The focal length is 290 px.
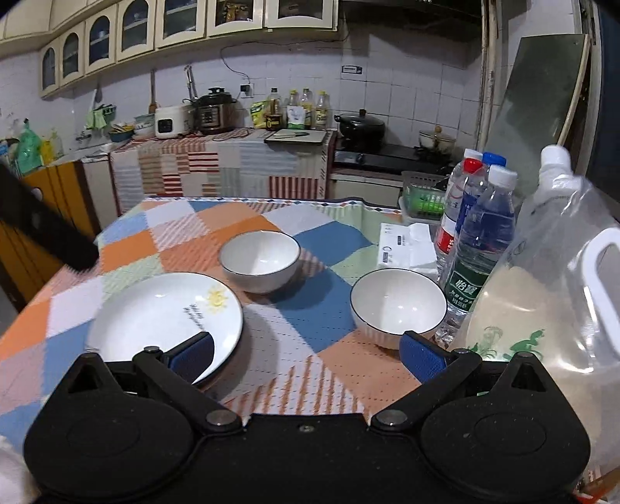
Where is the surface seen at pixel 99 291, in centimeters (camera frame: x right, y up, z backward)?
(-37.3, -3.9, -42.3)

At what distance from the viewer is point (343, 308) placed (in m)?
0.41

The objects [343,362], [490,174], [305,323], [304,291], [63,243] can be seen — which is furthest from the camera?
[304,291]

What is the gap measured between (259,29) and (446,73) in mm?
1101

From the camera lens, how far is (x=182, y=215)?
0.66 m

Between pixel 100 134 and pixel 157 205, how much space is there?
74.96 inches

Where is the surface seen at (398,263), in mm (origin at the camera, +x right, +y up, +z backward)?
(136, 9, -411)

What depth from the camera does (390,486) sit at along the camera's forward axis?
0.04 metres

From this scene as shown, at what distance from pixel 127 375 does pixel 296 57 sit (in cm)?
183.3

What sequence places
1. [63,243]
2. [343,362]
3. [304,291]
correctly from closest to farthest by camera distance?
1. [63,243]
2. [343,362]
3. [304,291]

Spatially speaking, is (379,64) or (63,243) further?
(379,64)

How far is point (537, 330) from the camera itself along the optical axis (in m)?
0.16

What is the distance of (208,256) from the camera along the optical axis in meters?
0.52

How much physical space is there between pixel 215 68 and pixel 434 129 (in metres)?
1.44

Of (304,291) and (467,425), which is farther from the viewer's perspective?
(304,291)

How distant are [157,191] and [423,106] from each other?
167.6 centimetres

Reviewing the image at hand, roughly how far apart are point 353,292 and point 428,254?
146 mm

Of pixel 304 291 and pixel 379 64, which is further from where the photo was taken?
pixel 379 64

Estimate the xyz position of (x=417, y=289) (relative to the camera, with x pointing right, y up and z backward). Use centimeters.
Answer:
(14.9, -2.6, -36.5)

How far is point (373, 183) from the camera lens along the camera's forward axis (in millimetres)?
1365

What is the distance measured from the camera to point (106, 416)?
4.8cm

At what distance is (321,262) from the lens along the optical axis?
501 millimetres

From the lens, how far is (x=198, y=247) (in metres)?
0.54
